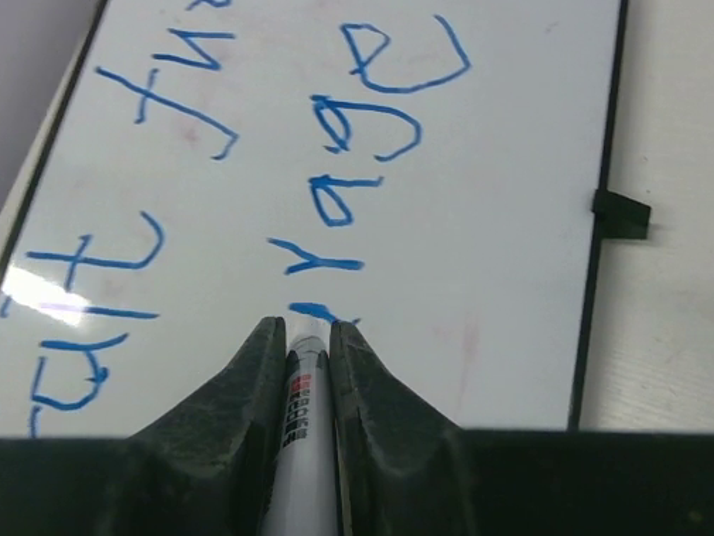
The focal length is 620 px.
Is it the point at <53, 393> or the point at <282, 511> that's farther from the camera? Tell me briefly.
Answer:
The point at <53, 393> sits farther back.
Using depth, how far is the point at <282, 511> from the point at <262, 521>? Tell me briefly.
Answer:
About 0.1 inches apart.
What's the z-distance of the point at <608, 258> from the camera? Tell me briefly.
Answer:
Looks like 13.5 inches.
